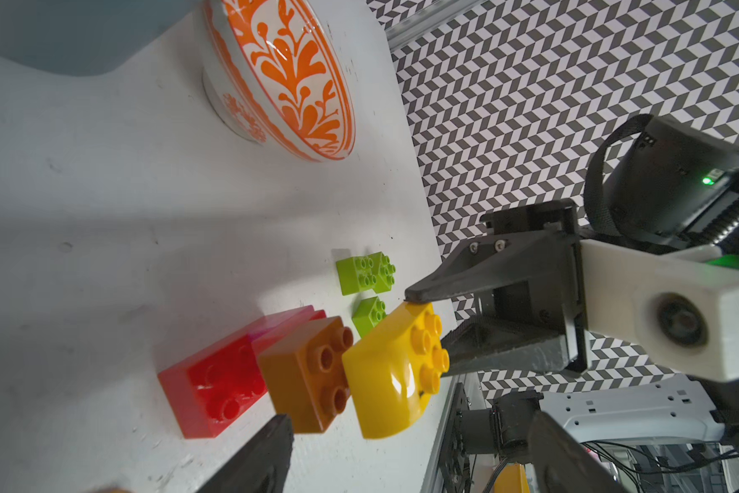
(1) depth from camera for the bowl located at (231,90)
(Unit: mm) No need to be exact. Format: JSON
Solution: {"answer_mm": 148}
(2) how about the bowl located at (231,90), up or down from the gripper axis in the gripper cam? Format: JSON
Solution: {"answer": "up"}
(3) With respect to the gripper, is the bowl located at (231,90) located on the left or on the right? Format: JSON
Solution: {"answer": "left"}
